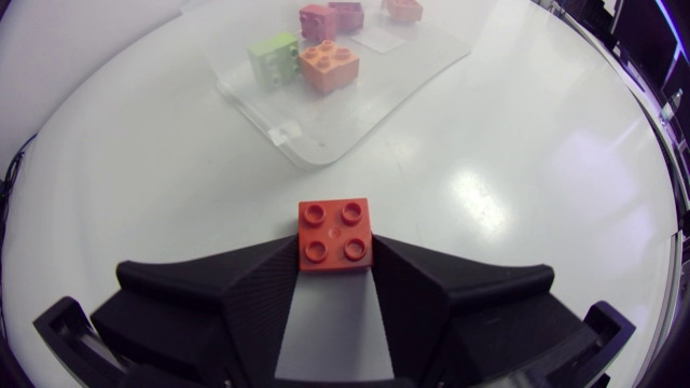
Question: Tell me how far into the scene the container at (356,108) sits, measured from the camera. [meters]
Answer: About 0.162 m

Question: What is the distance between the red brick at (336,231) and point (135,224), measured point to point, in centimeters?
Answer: About 13.8 cm

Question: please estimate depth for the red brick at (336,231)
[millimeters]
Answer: About 98 mm

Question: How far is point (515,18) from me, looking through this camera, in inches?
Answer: About 11.6 in

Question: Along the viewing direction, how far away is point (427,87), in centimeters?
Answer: About 17.4 cm

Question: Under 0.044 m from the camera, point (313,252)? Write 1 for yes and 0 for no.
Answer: 0

